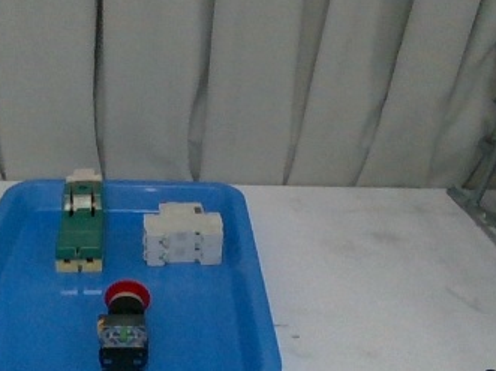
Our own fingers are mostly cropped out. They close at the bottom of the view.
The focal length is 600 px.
Input: How far must the end effector move forward until its tips are level with the button seen at (126,328), in cm? Just the number.
Output: 28.3
Input: Is the button seen at (126,328) on the left or right of the gripper as seen in the photo?
Output: left
